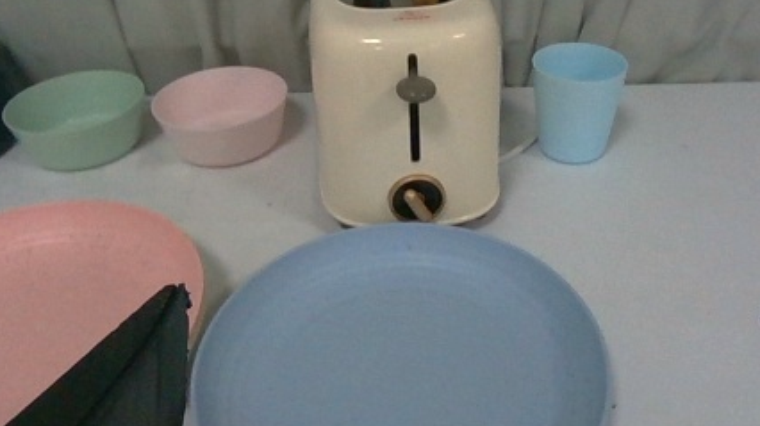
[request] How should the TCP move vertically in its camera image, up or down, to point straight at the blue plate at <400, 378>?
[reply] In the picture, down.
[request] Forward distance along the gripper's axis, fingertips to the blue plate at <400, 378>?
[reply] Approx. 20.2 cm.
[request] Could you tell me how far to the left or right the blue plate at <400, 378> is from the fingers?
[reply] It comes to 0.4 cm to the left.
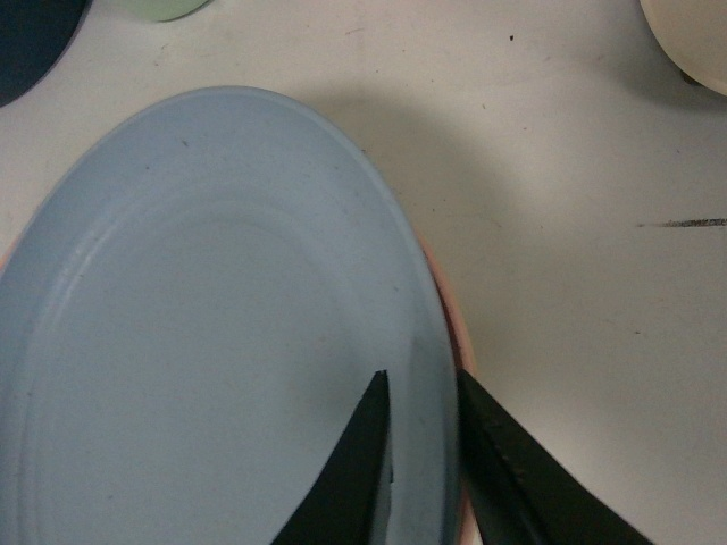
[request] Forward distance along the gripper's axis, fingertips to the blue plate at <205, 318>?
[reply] Approx. 5.6 cm.
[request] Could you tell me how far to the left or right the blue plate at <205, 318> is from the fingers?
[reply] It comes to 6.5 cm to the left.
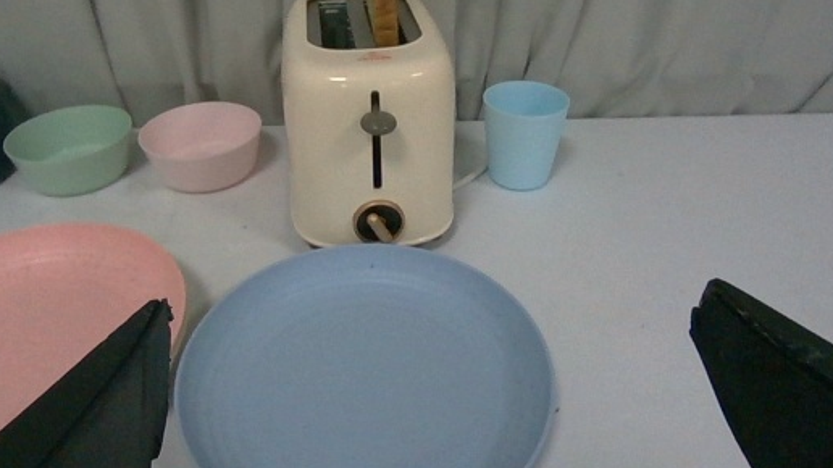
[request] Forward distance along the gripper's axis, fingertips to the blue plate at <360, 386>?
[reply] Approx. 20.1 cm.
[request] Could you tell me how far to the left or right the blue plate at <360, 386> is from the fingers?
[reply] It comes to 0.5 cm to the left.
